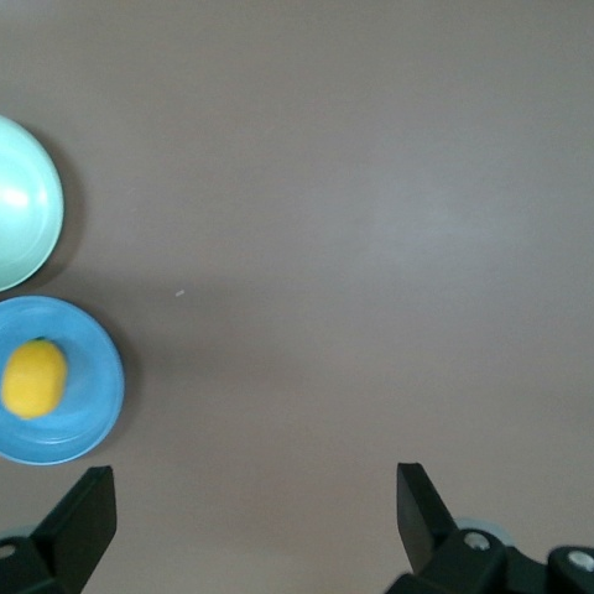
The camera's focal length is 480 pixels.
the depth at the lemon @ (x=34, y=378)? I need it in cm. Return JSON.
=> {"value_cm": 52.0}
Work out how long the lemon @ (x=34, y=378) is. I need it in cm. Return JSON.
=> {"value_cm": 8.9}
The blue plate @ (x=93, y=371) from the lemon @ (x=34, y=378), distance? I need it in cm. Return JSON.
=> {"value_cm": 6.6}
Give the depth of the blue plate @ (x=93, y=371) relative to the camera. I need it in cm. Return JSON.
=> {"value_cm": 56.6}
